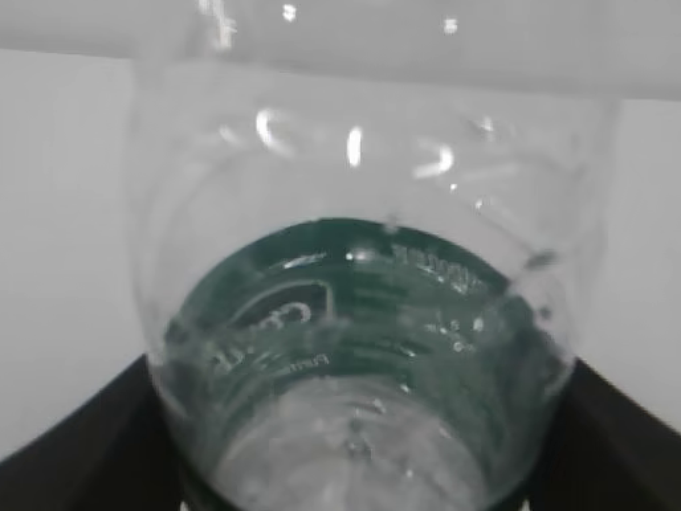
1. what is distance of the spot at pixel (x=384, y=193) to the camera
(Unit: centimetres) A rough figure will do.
29 centimetres.
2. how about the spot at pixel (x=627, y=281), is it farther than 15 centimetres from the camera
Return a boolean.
True
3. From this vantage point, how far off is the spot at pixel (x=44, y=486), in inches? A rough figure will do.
3 inches.
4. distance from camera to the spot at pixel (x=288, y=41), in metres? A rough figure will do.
0.37 metres.
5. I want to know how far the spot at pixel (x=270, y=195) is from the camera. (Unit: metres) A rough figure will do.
0.29 metres.
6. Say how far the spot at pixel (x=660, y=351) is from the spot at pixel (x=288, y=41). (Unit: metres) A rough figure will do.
0.26 metres.
